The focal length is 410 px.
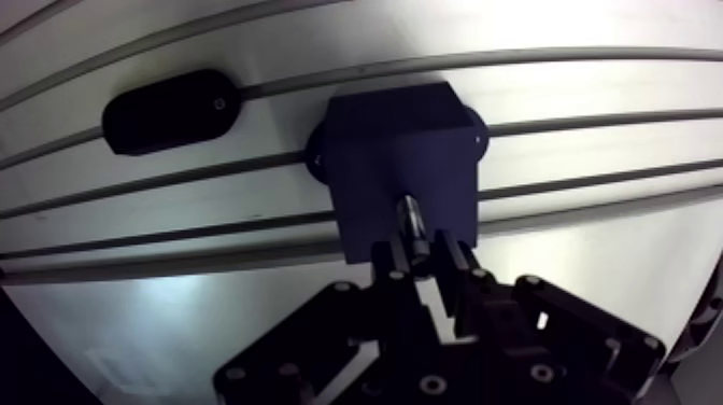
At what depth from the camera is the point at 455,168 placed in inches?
7.69

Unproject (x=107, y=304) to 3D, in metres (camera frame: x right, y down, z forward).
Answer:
(-0.235, 0.096, 0.350)

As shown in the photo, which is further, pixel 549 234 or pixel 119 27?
pixel 549 234

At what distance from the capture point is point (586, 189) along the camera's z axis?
0.918ft

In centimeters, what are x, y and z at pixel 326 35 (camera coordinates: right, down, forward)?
(-1.1, -10.0, 22.6)

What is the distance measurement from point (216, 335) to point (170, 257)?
0.092 m

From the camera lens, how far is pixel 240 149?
26.9 cm

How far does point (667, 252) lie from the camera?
30.1 cm

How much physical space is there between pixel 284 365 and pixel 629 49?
28.6 cm

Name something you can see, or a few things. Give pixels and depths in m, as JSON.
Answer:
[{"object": "black oval holder", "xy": [167, 111], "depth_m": 0.236}, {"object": "dark blue block", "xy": [400, 162], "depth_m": 0.194}, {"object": "metal bolt", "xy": [414, 228], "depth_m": 0.184}]

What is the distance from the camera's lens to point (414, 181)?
200 millimetres

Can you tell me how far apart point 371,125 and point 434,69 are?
70 mm

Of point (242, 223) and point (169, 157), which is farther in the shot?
point (242, 223)

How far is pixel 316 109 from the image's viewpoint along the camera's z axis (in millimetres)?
253

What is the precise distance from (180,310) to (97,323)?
0.119 metres

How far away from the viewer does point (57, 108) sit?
24.9 centimetres

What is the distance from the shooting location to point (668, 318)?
0.352 meters

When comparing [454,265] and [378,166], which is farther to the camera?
[378,166]
